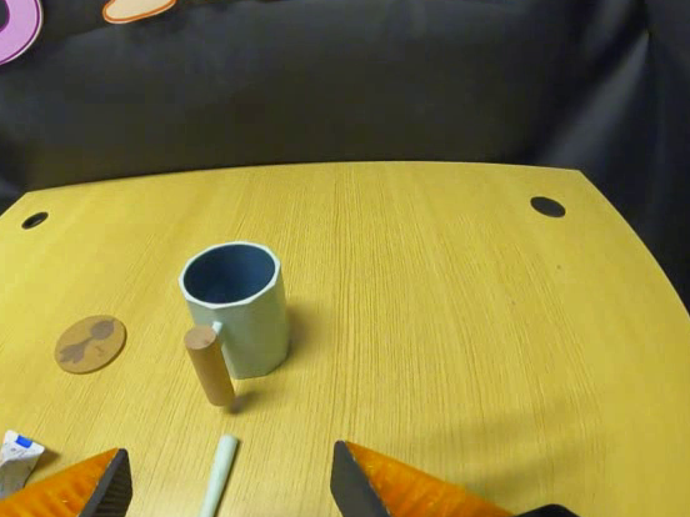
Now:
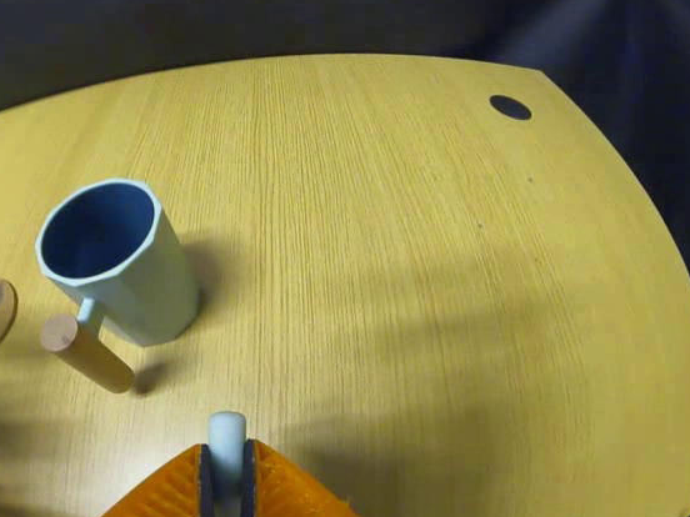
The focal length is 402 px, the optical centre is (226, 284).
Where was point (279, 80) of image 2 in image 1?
[357, 182]
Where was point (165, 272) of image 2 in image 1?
[276, 315]
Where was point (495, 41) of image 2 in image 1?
[538, 146]
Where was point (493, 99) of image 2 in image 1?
[533, 200]
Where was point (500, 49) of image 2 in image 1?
[542, 152]
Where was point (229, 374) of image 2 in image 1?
[309, 404]
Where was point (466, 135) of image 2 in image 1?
[508, 231]
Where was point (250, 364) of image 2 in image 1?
[327, 398]
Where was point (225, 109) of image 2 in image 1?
[313, 203]
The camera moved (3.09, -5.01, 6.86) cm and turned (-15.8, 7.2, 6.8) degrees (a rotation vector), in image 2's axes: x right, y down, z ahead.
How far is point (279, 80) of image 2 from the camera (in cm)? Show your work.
Same point in image 1: (357, 182)
Lens distortion: too large to triangulate
Estimated depth ≈ 43.0 cm
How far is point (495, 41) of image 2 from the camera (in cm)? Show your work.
Same point in image 1: (538, 146)
Lens distortion: too large to triangulate
Estimated depth ≈ 38.1 cm
